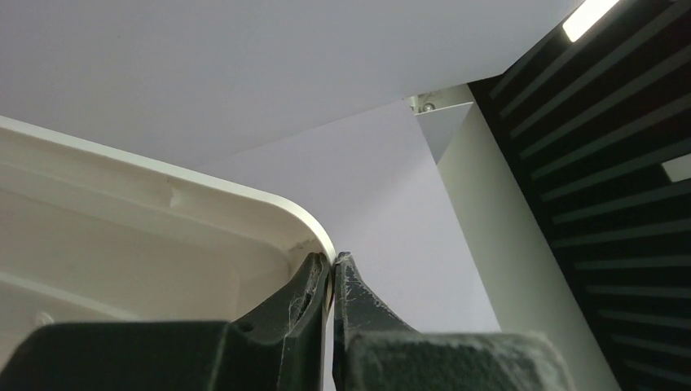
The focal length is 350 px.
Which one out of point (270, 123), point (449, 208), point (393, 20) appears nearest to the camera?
point (393, 20)

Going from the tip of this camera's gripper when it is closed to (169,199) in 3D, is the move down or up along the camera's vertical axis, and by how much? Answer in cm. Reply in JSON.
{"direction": "up", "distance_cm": 2.4}

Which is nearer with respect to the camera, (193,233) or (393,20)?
(193,233)

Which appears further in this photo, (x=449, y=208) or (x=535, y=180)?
(x=535, y=180)

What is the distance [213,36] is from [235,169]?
399 mm

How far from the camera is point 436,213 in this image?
83.4 centimetres

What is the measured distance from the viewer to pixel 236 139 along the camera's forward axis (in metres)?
0.748

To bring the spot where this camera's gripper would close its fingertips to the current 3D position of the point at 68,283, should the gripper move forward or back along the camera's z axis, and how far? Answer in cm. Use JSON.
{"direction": "forward", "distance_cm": 2.6}

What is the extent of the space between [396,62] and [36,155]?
0.605 metres

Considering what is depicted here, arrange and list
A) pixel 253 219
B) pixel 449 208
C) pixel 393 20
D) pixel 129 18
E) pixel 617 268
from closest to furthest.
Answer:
pixel 253 219 → pixel 129 18 → pixel 393 20 → pixel 449 208 → pixel 617 268

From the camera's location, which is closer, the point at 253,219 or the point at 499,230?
the point at 253,219

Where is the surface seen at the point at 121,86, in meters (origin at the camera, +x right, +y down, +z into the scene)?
(-0.318, -0.155, 0.481)

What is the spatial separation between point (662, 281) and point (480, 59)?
165.9 centimetres

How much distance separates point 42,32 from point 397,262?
2.275 feet

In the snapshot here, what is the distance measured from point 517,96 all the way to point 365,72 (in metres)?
1.597

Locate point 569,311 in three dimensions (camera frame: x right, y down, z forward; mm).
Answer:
(1351, 694, 2136)

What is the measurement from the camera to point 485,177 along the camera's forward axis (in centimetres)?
221.8

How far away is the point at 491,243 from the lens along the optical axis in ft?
7.044

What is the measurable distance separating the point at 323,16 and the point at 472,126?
6.510 feet

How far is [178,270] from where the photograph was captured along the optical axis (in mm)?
162

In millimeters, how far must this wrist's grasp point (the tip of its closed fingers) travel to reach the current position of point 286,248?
20

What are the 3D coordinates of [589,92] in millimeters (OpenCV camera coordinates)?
(1071, -477, 1553)

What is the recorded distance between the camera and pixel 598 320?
208.8 centimetres

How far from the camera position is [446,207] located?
84.1cm

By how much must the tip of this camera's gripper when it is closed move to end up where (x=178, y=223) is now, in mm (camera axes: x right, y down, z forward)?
(-69, -14, 7)

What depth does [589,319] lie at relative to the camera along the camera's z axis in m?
2.128

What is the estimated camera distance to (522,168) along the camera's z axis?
2.149m
